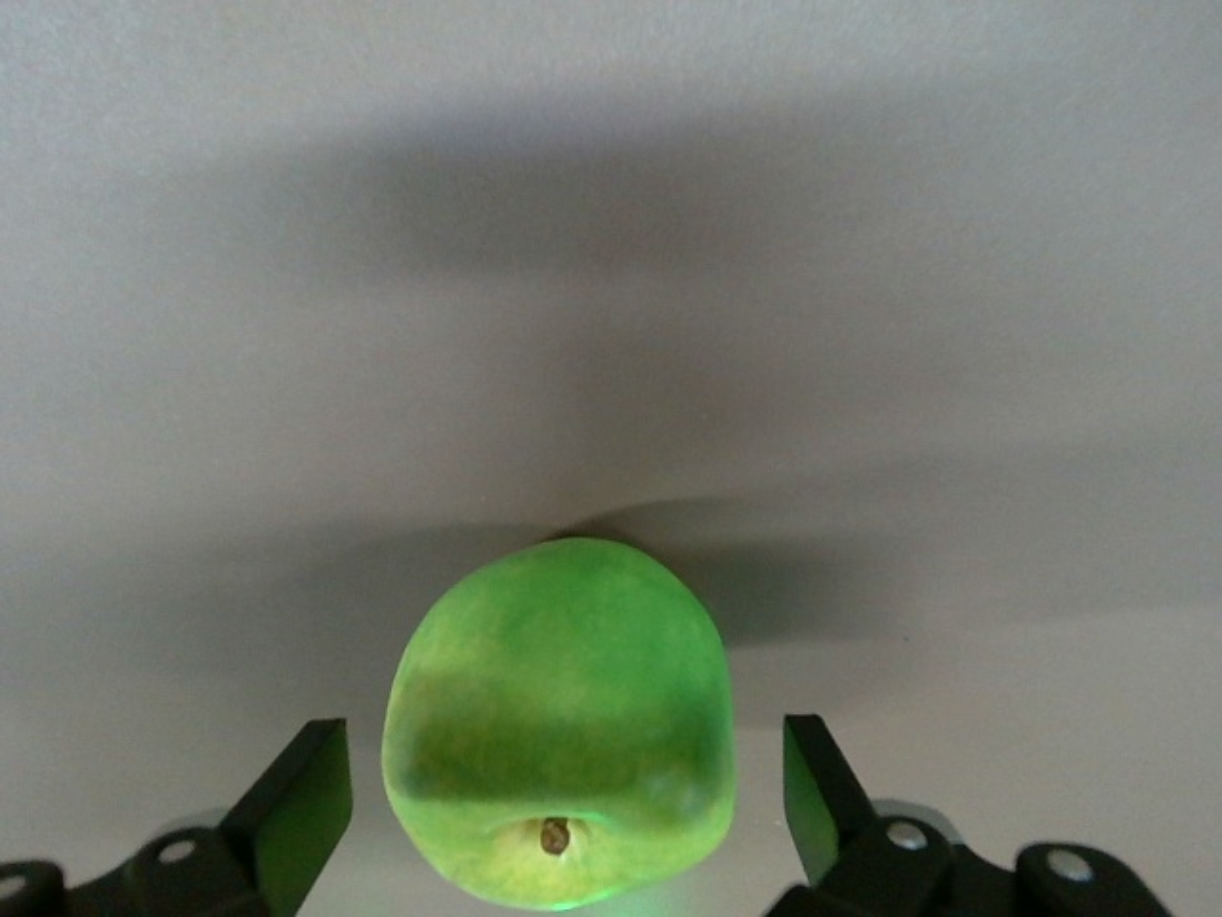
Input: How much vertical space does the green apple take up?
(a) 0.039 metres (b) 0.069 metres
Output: b
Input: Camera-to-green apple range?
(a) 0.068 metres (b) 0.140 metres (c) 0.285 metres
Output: b
